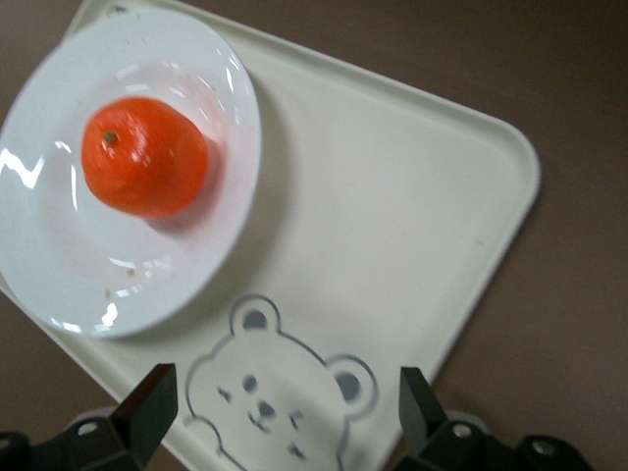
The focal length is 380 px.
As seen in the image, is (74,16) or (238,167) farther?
(74,16)

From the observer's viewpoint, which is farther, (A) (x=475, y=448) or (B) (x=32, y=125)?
(B) (x=32, y=125)

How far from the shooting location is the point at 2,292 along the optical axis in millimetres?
313

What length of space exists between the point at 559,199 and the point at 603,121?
0.047 metres

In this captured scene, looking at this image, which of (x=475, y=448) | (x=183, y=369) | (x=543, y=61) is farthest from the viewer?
(x=183, y=369)

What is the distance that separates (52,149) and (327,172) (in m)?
0.246

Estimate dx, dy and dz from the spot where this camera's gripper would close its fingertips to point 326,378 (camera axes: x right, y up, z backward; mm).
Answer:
(16, -22, -54)

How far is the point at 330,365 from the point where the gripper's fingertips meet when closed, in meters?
0.060

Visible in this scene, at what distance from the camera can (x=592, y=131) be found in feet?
0.652

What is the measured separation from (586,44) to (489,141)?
2.89 inches

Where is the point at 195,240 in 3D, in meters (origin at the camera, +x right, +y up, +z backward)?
(-0.083, -0.003, -0.260)

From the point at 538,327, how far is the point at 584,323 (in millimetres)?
21

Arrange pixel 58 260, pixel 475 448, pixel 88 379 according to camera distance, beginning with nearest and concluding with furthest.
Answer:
pixel 475 448 < pixel 88 379 < pixel 58 260

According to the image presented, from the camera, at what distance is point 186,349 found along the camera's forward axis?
0.250 m

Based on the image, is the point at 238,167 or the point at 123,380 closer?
the point at 238,167

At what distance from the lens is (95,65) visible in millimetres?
304

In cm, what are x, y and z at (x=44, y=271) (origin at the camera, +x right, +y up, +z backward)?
(-21.6, -2.7, -29.9)

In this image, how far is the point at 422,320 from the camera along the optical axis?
206 mm

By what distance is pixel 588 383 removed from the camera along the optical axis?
7.17 inches

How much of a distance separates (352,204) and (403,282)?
0.055 m

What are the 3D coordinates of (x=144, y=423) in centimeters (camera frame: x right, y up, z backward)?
(-5.5, -6.0, -12.1)

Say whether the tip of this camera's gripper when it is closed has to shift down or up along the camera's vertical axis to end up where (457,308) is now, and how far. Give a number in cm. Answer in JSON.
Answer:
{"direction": "up", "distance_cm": 2.2}

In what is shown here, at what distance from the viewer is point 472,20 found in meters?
0.228

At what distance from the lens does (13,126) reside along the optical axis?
1.052ft

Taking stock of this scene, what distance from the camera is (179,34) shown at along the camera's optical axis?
0.270m

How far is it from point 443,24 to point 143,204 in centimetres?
21.6

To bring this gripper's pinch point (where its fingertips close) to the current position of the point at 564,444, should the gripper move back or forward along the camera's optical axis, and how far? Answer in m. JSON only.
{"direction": "back", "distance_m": 0.068}
